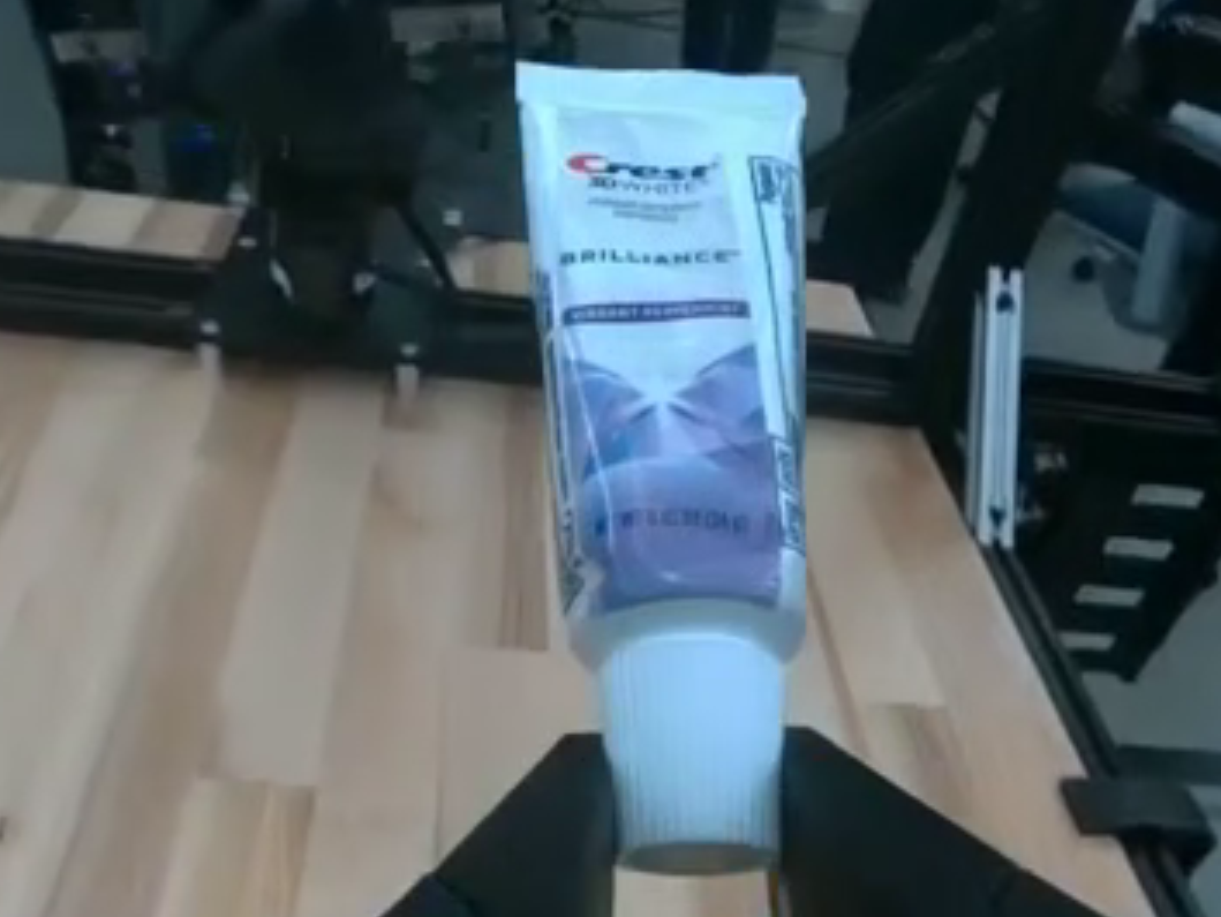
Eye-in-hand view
how wide would u say the white-and-purple toothpaste tube at (665, 344) is
I need it in millimeters. Use a full sentence.
Side to side, the width of the white-and-purple toothpaste tube at (665, 344) is about 25 mm.
What's the range from the camera to the white-and-purple toothpaste tube at (665, 344)? I need it in millimeters. Use a full sentence.
Looking through the camera, the white-and-purple toothpaste tube at (665, 344) is about 116 mm away.
